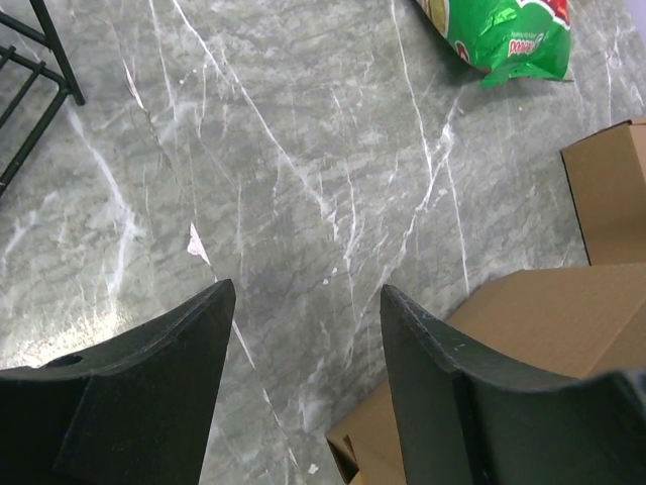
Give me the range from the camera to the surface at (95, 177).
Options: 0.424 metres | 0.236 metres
0.236 metres
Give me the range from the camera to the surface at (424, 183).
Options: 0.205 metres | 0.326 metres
0.326 metres
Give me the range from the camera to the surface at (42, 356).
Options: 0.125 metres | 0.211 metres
0.211 metres
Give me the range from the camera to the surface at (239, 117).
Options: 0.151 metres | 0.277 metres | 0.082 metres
0.277 metres
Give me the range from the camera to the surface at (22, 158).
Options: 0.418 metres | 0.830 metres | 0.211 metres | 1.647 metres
0.211 metres
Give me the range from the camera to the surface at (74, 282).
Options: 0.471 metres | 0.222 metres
0.222 metres
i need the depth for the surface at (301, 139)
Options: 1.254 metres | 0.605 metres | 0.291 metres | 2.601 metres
0.291 metres
